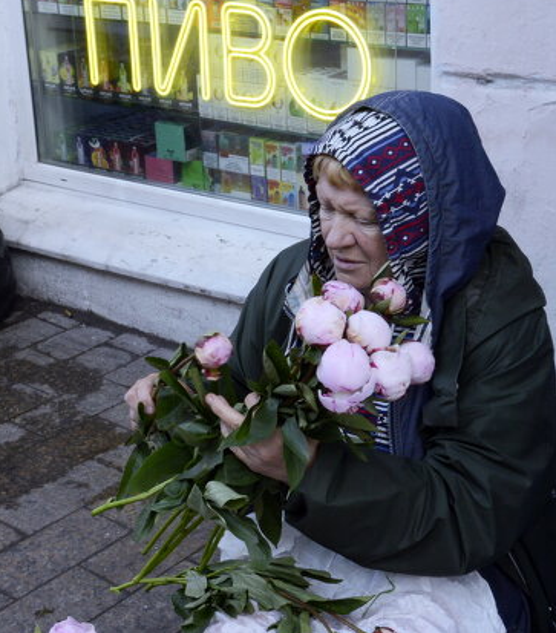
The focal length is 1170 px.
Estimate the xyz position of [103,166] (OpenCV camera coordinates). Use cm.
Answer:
(-81, -70, 549)

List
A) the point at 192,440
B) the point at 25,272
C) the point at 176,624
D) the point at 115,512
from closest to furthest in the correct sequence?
the point at 192,440 → the point at 176,624 → the point at 115,512 → the point at 25,272

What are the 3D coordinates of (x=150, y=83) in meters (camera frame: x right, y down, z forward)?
(-0.56, -1.03, 5.20)

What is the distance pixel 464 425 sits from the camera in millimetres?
2168

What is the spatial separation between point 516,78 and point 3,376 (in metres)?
2.40

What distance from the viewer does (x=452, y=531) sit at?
2.07m

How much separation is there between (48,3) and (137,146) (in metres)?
0.80

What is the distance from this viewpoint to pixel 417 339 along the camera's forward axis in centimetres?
221

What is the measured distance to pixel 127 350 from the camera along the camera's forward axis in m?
4.90

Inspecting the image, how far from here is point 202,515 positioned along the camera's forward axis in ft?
6.86

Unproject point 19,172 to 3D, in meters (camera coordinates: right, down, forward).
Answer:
(-1.22, -0.68, 5.57)

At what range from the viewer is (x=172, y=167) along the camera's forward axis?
17.2ft

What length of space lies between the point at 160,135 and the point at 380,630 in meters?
3.62

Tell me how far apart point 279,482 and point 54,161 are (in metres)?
3.86

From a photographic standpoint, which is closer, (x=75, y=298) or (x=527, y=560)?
(x=527, y=560)

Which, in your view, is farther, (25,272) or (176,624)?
(25,272)

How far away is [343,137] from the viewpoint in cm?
221

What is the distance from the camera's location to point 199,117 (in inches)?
200

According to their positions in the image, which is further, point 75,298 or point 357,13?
point 75,298

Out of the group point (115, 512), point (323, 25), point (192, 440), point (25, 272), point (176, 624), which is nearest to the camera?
point (192, 440)

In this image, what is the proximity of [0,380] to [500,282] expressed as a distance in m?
2.91

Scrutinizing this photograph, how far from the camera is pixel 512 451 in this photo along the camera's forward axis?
6.98 ft

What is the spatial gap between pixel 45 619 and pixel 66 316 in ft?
7.35
